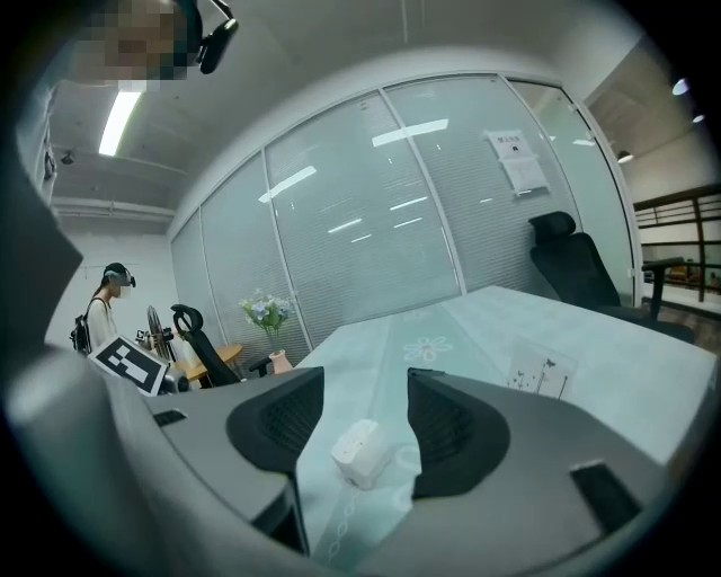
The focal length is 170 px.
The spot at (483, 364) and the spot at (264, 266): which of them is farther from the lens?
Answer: the spot at (264, 266)
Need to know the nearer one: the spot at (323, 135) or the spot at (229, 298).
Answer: the spot at (323, 135)
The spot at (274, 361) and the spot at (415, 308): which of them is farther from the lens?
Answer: the spot at (415, 308)
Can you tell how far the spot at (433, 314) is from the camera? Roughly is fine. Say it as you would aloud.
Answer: seventy-six centimetres
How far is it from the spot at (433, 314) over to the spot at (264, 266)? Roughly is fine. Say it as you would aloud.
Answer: one hundred twenty-four centimetres
